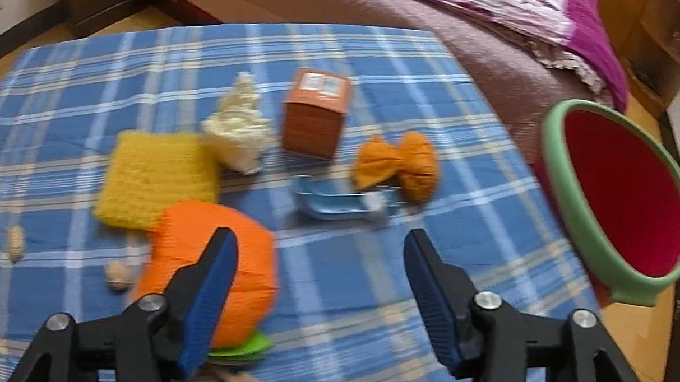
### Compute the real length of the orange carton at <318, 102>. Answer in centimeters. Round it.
6

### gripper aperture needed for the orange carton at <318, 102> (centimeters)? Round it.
4

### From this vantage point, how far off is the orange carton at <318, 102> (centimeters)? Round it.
23

